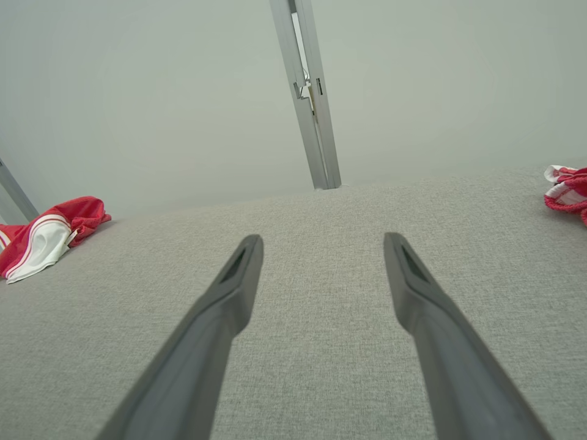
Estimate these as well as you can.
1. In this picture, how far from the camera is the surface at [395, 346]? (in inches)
8.2 in.
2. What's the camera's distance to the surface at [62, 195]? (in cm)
100.0 cm.
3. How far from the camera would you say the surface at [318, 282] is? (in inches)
11.1 in.
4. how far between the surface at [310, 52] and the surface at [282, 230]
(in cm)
46.0 cm.
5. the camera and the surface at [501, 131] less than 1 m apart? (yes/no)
Yes.
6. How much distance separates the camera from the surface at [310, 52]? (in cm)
64.2 cm.
